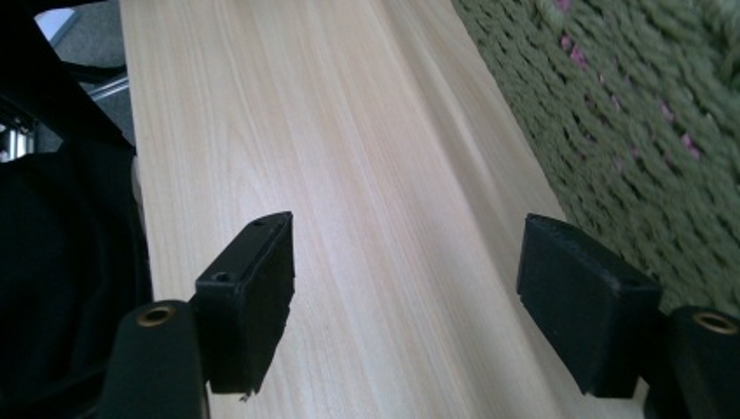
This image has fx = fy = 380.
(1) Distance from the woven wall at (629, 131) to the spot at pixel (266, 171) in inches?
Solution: 7.4
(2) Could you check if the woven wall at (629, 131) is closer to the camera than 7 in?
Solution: yes
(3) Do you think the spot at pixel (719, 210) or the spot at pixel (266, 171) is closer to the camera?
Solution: spot at pixel (719, 210)
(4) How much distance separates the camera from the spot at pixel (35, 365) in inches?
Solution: 9.6
